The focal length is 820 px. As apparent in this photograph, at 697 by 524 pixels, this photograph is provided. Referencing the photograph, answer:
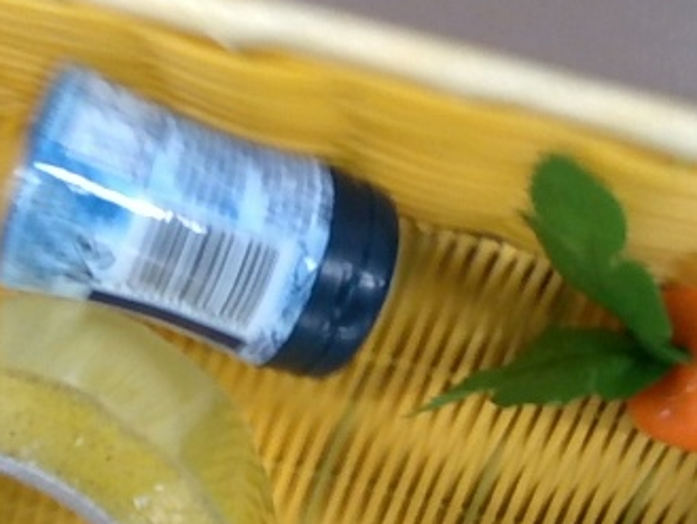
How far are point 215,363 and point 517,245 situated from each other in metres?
0.088

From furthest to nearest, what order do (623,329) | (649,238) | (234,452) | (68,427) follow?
(623,329) → (649,238) → (234,452) → (68,427)

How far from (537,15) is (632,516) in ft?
0.469

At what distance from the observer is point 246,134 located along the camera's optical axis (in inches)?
7.13

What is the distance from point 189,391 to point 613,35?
0.150m

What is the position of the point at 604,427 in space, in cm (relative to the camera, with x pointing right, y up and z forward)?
(7.2, -4.7, 23.5)

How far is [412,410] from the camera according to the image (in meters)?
0.231

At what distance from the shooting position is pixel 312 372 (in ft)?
0.643

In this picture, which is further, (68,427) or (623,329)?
(623,329)

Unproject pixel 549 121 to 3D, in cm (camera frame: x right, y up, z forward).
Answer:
(3.4, 2.3, 14.3)

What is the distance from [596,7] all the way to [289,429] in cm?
14.0

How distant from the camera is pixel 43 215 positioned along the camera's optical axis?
0.162 metres

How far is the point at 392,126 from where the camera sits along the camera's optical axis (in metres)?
0.159

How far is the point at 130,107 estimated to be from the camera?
0.554 feet

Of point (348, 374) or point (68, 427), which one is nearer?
point (68, 427)

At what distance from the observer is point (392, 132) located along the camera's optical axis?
161mm

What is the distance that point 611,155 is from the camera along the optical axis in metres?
0.150

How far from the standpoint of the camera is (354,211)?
184 mm

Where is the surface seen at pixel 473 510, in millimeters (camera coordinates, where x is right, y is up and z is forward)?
(36, -72, 237)

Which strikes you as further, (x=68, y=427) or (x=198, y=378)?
(x=198, y=378)

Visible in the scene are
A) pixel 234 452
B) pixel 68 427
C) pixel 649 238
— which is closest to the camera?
pixel 68 427

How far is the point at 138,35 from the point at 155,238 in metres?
0.043

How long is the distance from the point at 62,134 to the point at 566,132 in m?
0.095
